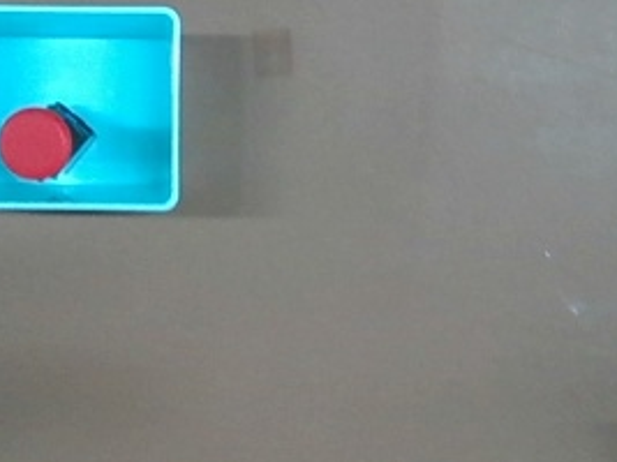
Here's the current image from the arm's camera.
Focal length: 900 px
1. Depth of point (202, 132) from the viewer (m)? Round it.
approx. 0.54m
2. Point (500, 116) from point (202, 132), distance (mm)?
approx. 183mm
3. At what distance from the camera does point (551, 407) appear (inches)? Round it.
approx. 23in
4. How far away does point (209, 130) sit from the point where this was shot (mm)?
approx. 543mm
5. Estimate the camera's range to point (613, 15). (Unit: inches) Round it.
approx. 22in
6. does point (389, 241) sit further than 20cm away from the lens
yes
